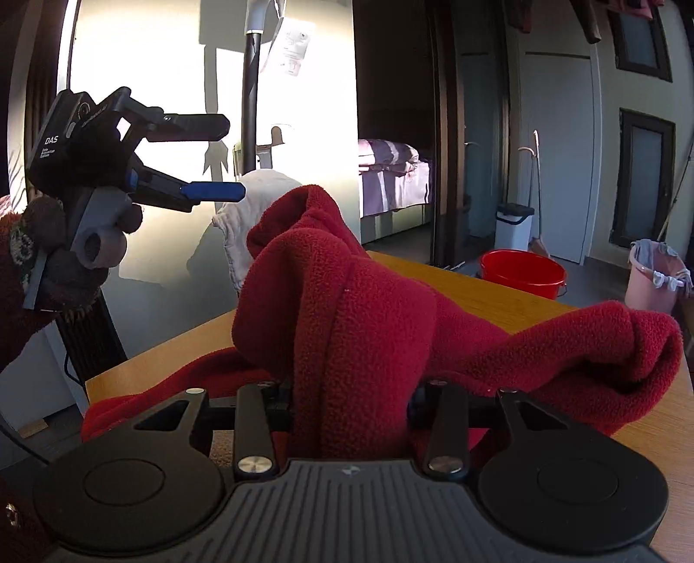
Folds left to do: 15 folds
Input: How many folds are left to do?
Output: There are 15 folds left to do.
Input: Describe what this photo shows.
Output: A black gripper at the bottom of the view is at a wooden table with a bunched-up piece of soft cloth between its jaws. On the left, a gloved hand holds another gripper device. Behind the table are a pale wall, doors, a bed seen through an opening, and some containers on the floor.
Input: What is the range offset of point (496, 52) behind the wooden tabletop seen at (498, 295)? In feet, please. Return JSON.
Output: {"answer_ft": 4.3}
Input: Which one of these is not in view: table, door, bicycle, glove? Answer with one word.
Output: Bicycle
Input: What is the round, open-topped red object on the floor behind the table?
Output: It is a bucket or basin.
